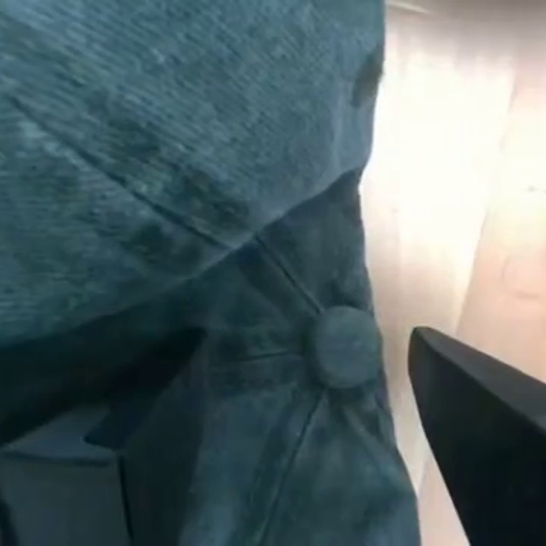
How does the arm need to move the fingertips, in the gripper frame, to reach the top button in millimeters?
right by 10 mm / up by 2 mm / forward by 3 mm
